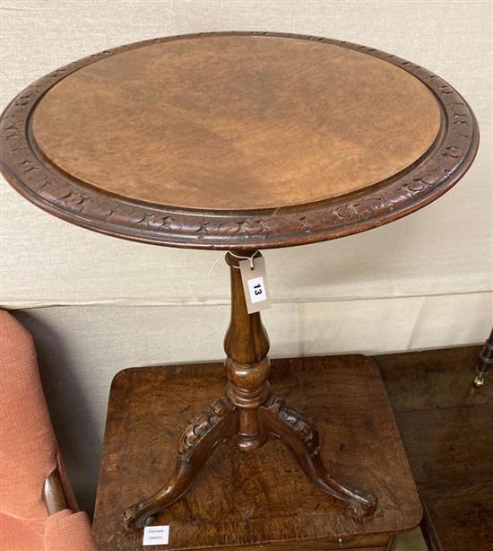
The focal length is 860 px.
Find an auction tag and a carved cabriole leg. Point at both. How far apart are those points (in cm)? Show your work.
Auction tag: at (255, 284), depth ≈ 117.1 cm
Carved cabriole leg: at (187, 460), depth ≈ 138.6 cm
Gap across the image ≈ 30.4 cm
Depth gap = 138.6 - 117.1 = 21.5 cm
Total distance = sqrt(gap across the image^2 + depth gap^2) = sqrt(30.4^2 + 21.5^2) = 37.2 cm
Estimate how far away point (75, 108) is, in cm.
113.3
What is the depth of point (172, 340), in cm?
174.3
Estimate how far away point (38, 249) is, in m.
1.559
